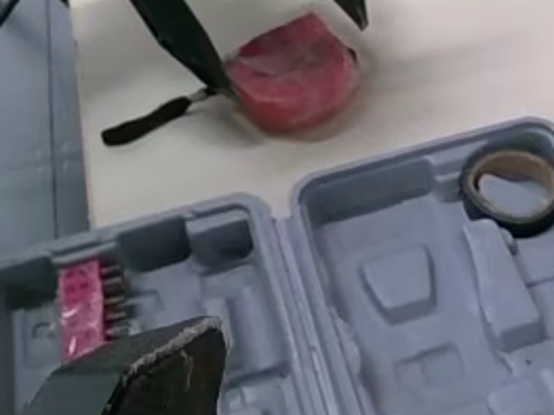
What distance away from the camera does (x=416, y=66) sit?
0.41 metres

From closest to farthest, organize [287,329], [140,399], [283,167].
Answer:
[140,399] → [287,329] → [283,167]

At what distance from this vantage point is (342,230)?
0.34 meters

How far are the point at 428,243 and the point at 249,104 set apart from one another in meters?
0.11

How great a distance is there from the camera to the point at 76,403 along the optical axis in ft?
0.24

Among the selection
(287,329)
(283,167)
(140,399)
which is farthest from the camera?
(283,167)

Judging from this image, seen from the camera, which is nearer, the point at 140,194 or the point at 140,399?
the point at 140,399

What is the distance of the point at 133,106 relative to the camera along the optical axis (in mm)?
430

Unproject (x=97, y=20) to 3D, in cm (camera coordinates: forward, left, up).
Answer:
(47.8, 9.3, 9.9)

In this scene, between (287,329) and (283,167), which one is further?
(283,167)

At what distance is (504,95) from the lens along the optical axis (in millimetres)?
386

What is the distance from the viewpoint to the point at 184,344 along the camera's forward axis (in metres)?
0.09

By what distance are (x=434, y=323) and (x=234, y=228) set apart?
9.0 cm

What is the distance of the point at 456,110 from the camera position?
38.5 centimetres

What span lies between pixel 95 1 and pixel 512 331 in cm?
31.2

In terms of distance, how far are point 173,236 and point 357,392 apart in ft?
0.35

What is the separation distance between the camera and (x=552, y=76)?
1.273 ft

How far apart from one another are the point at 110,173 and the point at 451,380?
0.634 ft

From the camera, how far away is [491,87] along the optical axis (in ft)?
1.28

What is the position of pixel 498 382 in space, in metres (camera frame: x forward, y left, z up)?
(0.284, -0.078, -0.062)

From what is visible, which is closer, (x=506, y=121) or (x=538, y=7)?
(x=506, y=121)

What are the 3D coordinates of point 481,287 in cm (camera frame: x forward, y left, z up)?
(30.5, -7.7, -3.0)
